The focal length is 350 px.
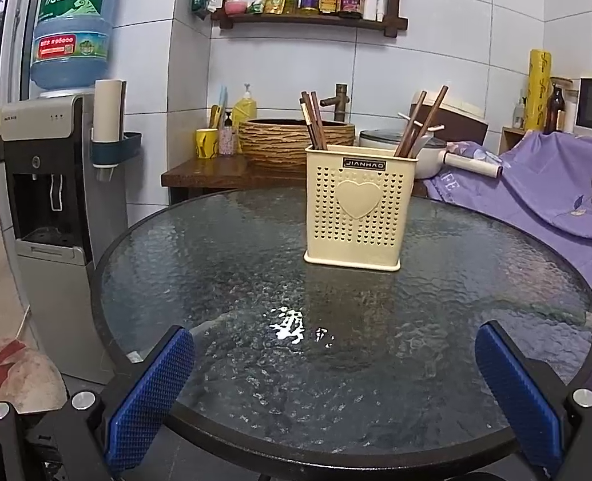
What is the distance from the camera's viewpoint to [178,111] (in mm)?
1073

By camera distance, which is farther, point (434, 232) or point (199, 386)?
point (434, 232)

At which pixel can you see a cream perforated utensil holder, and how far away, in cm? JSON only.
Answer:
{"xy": [355, 207], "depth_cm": 44.4}

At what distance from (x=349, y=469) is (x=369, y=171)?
33.4 cm

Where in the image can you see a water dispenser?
[56, 207]

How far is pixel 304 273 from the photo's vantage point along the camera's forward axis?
46.3 cm

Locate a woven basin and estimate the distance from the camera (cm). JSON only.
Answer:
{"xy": [294, 138], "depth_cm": 96.9}

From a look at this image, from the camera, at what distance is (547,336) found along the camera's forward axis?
0.31 meters

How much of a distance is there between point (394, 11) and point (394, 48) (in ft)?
0.52

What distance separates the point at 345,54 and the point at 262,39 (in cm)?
33.9

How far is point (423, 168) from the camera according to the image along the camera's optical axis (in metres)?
0.97

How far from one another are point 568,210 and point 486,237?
16.93 inches

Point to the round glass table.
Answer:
[222, 275]

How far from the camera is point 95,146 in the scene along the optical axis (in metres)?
0.81

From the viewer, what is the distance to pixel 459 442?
8.17 inches

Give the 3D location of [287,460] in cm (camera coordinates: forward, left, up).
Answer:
(20.2, 1.0, -14.7)

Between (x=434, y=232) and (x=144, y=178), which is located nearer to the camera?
(x=434, y=232)

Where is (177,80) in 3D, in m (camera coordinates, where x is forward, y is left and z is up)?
(1.021, 0.402, 0.512)

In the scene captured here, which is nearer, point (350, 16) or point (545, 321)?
point (545, 321)

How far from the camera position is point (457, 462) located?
192 mm

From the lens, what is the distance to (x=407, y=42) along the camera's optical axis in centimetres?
121.1
